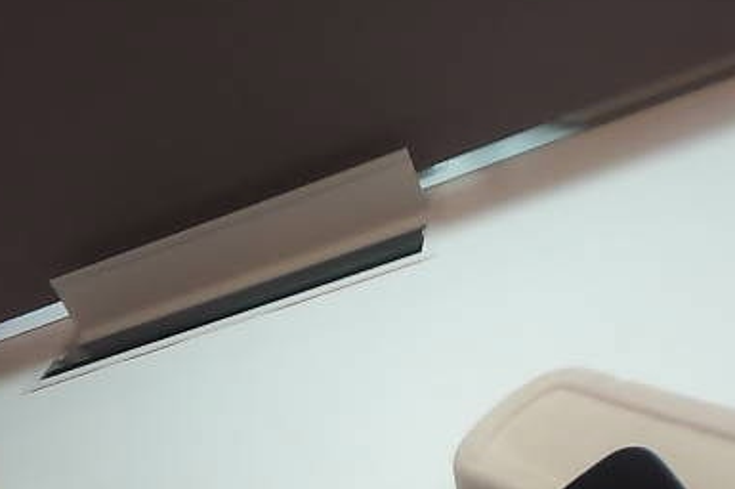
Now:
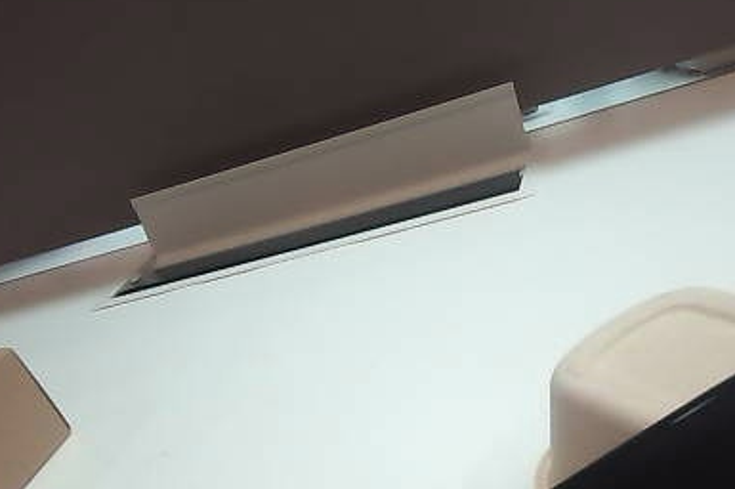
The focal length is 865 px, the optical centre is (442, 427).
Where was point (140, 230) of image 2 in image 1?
[59, 306]
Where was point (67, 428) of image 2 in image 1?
out of view
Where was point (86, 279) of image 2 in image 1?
[11, 360]
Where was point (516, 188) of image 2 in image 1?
[419, 248]
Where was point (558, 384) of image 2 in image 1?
[460, 467]
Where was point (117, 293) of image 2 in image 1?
[44, 374]
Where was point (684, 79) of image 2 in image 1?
[566, 131]
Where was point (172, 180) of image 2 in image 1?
[89, 259]
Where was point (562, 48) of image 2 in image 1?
[449, 113]
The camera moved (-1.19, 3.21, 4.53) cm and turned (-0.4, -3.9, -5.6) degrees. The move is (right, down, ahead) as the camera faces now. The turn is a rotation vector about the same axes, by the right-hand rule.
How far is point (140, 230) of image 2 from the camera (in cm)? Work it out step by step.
Same point in image 1: (59, 306)
Lens distortion: small
With the camera's turn undone = (59, 306) rotated by (0.4, 3.9, 5.6) degrees = (140, 270)
Parallax in y = 270 − 230 = 40 px
Pixels from centre = 270 − 427 = -157 px
Depth = (focal length × move down − pixels from centre × move ahead) / parallax = (865 × 3.21 − (-157) × 4.53) / 40 = (2776.65 − (-711.21)) / 40 = 3487.86 / 40 = 87.2 cm
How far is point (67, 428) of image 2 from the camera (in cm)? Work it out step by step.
Same point in image 1: out of view, so can't triangulate
Depth by eye ≈ 55.9 cm
